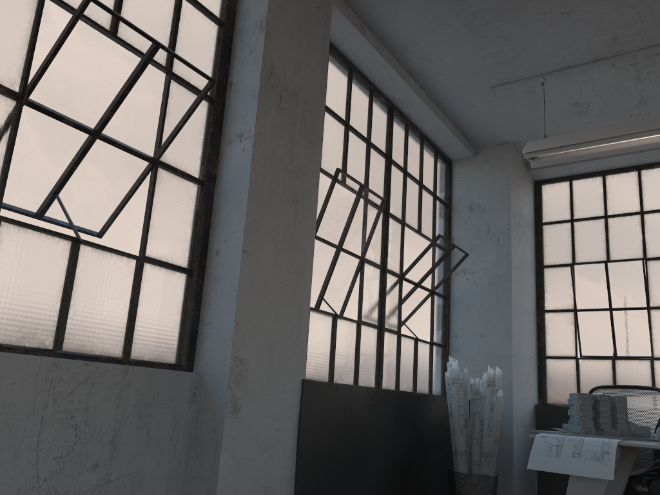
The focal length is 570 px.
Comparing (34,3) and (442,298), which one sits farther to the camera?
(442,298)

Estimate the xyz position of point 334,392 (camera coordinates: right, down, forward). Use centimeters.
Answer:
(2, 71, 316)

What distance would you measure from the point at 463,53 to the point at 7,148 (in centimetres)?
311

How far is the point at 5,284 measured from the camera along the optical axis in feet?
6.55

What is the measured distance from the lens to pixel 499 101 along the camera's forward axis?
465 cm

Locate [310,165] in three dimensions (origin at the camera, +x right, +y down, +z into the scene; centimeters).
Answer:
(-11, -54, 317)

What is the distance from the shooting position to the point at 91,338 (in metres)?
2.26

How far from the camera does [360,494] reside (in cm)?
329

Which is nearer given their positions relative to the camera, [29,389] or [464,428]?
[29,389]

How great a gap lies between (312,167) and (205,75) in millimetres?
910

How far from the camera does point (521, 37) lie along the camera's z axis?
3842 millimetres

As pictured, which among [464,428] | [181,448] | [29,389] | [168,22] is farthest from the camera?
[464,428]

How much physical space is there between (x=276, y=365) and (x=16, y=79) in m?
1.62

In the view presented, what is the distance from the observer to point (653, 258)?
518 cm

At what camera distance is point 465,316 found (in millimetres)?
5163

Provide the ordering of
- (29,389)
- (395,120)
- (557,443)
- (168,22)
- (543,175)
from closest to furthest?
(29,389), (168,22), (557,443), (395,120), (543,175)

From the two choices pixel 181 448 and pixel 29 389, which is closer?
pixel 29 389

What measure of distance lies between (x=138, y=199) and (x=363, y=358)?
1348 centimetres

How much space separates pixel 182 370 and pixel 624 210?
4.60 metres

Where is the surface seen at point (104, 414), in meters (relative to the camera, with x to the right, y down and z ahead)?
(-0.86, 0.58, 2.19)

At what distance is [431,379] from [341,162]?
2067mm

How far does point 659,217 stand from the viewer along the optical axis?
5248 millimetres

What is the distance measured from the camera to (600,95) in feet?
14.7
